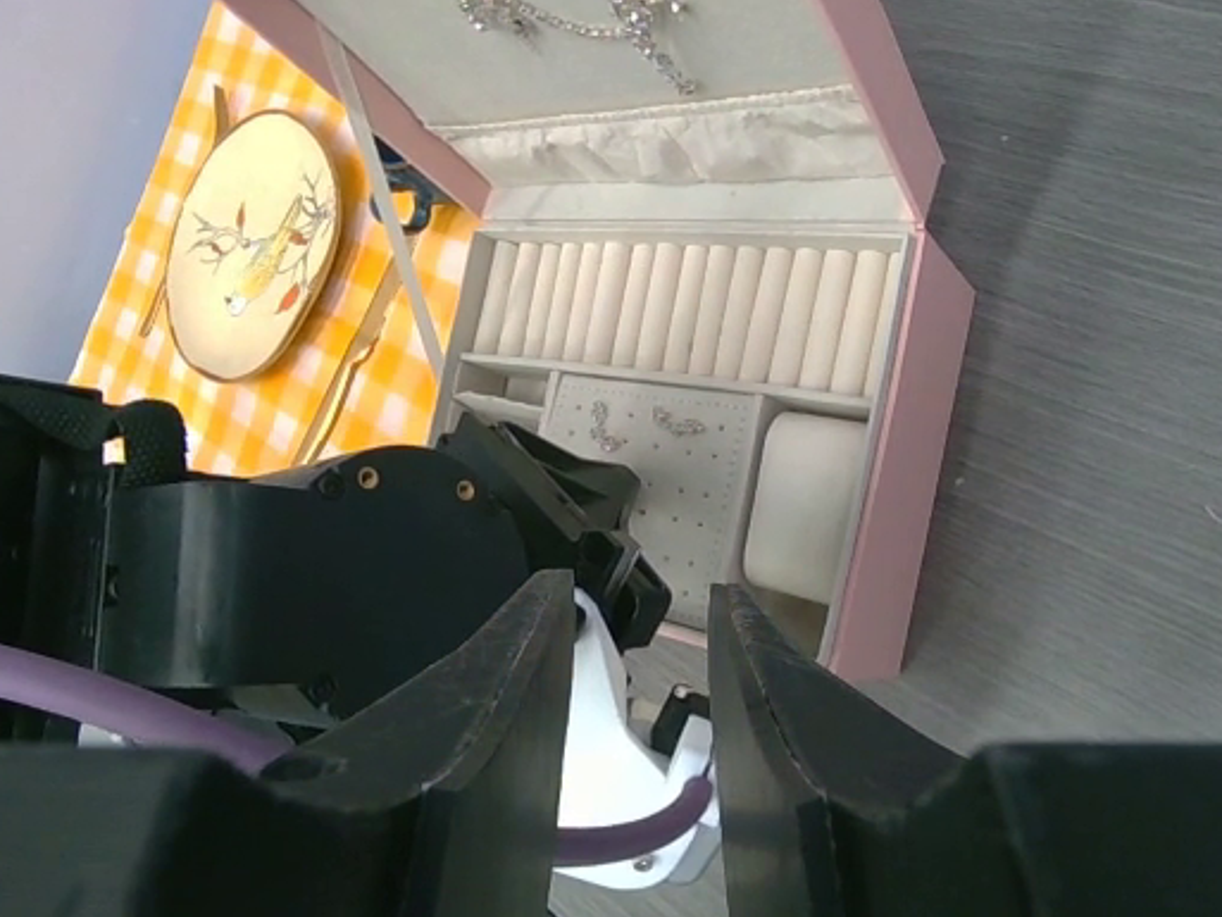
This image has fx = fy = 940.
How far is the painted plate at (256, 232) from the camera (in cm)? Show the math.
Actual size: about 19.3 cm
Edges: (188, 361), (312, 133)
Apparent size = sqrt((312 - 188)^2 + (361 - 133)^2) = 260 px
Depth = focal length * actual size / apparent size = 940 * 19.3 / 260 = 69.8 cm
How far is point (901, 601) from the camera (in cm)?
38.5
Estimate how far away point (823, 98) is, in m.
0.315
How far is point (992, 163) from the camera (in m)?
0.408
